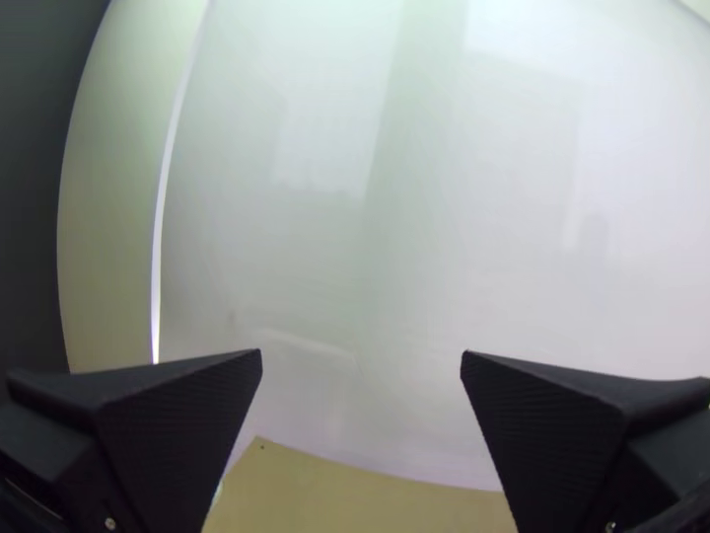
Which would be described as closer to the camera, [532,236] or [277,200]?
[532,236]

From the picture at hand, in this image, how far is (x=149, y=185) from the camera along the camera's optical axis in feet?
2.270

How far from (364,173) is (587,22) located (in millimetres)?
615

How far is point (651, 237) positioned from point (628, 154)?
0.174 meters

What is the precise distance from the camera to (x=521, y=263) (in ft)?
1.844

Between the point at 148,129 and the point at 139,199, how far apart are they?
0.575 ft

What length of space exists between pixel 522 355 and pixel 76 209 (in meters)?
1.235

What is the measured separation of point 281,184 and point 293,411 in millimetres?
478

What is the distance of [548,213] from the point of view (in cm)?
54.0

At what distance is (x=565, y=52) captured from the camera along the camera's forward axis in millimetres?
483

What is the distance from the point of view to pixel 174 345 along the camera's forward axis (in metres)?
0.738

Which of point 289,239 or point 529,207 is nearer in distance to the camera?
point 529,207

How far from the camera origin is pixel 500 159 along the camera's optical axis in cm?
54.5

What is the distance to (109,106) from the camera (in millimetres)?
697

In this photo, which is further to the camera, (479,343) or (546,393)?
(479,343)

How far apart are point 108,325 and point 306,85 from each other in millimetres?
834

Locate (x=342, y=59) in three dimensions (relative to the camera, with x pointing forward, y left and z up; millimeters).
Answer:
(570, 25, 398)

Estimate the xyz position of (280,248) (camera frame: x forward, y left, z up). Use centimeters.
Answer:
(64.3, 14.3, 3.5)

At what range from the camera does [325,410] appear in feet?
2.214

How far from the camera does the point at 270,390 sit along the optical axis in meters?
0.695

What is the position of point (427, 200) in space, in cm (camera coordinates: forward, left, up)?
(58.0, -12.7, 11.5)
